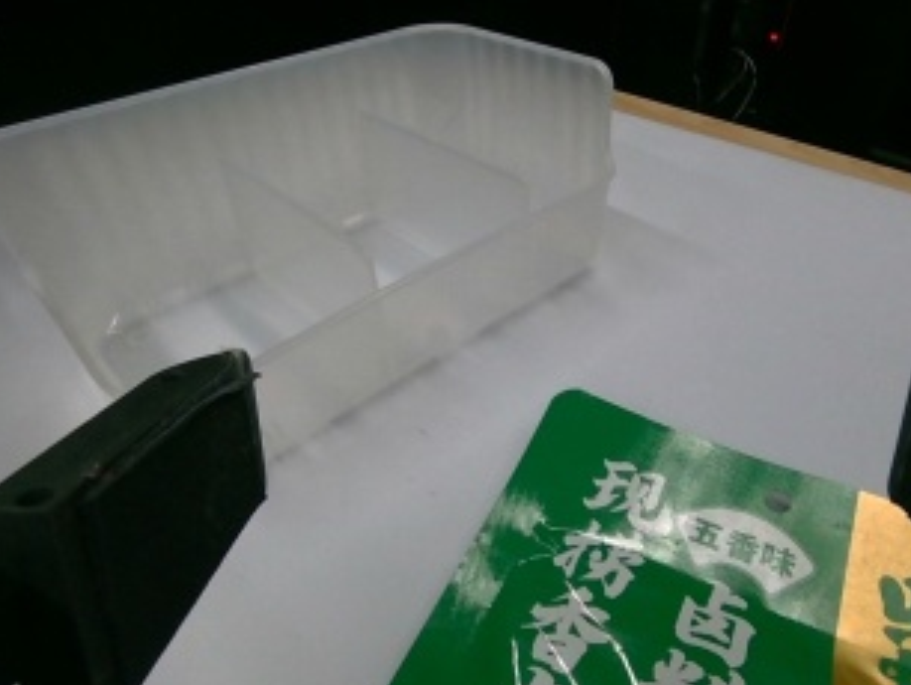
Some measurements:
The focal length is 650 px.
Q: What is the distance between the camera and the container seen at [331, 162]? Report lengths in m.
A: About 0.333 metres.
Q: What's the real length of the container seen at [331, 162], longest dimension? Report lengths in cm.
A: About 24.7 centimetres.
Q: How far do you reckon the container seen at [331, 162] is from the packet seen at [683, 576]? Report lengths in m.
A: About 0.261 metres.
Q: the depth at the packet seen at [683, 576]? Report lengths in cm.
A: About 18.7 centimetres.
